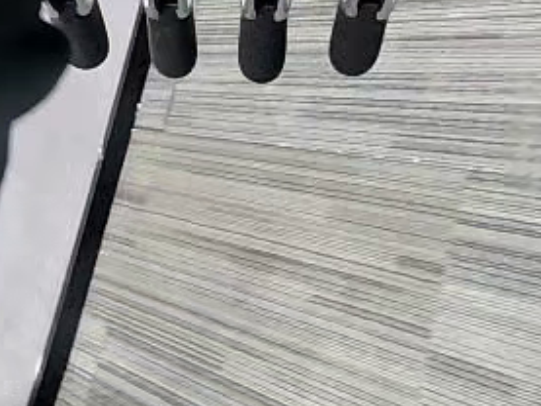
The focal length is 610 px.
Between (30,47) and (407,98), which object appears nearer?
(30,47)

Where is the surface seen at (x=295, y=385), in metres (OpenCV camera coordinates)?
(0.029, 0.212, 0.724)

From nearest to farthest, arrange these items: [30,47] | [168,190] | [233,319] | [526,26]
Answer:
[30,47] → [526,26] → [233,319] → [168,190]

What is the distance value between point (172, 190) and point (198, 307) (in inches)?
7.05

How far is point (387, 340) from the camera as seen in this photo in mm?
681

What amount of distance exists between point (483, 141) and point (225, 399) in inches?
16.95

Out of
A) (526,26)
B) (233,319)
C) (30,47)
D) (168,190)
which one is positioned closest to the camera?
(30,47)

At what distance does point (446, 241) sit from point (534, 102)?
0.552 ft

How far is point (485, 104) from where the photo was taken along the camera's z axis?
0.682 m

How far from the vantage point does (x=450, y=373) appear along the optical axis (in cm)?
64.3

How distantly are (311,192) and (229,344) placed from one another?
220 mm

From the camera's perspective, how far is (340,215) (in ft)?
2.433

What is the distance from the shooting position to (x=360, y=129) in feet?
2.469

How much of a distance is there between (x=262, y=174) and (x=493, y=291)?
31.7 centimetres

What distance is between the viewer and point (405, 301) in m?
0.682

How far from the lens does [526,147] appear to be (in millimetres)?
651

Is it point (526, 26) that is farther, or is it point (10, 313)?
point (10, 313)

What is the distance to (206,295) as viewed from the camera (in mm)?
815

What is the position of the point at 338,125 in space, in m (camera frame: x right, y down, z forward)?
(0.084, -0.097, 0.769)

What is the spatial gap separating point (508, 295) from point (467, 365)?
0.267 feet

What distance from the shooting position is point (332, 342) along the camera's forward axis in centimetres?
71.3

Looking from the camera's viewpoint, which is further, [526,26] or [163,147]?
[163,147]

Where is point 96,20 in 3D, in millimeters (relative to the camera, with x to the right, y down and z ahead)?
(-45, -47, 154)
